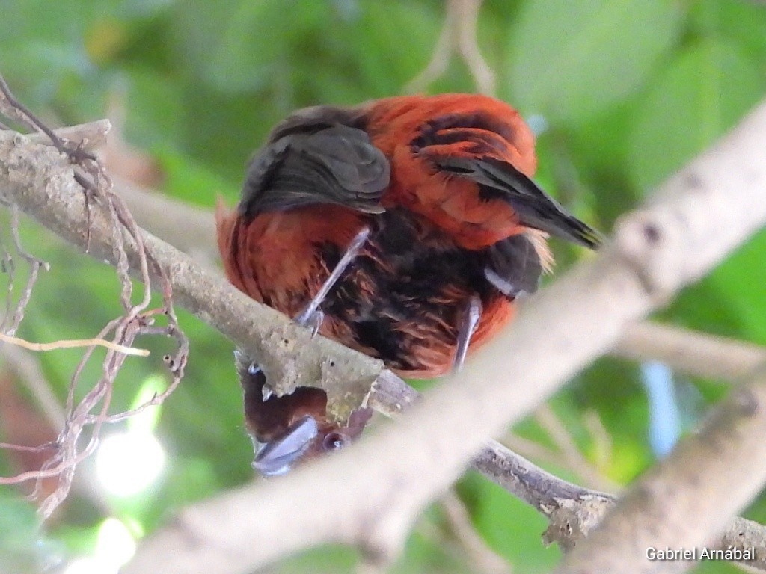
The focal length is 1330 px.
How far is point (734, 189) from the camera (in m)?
0.161
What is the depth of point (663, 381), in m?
0.383
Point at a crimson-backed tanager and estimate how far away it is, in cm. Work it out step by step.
Position in the image: (401, 238)
Endpoints: (244, 382), (517, 116)
Size in pixels = sqrt((517 - 244)^2 + (382 - 116)^2) = 381 px
Physical size ≈ 8.0 cm
Distance from the camera = focal length * physical size / size in pixels = 1330 * 8.0 / 381 = 27.9 cm
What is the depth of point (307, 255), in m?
0.283
